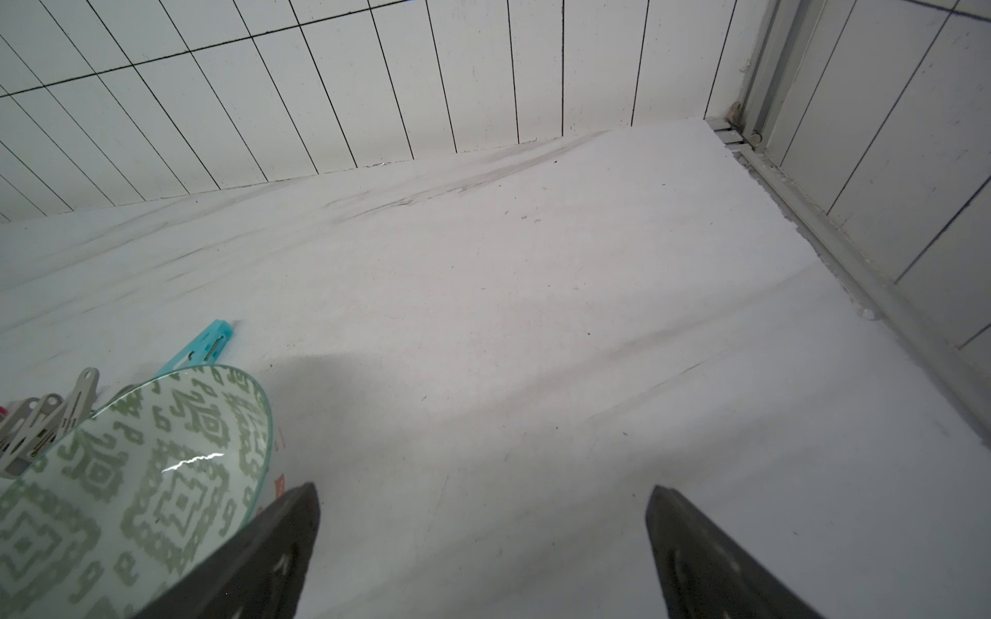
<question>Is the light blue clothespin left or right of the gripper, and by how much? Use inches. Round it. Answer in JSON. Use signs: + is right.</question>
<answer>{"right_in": -8}</answer>
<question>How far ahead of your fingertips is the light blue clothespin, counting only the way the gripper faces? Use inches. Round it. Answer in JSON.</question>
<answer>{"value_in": 6}</answer>
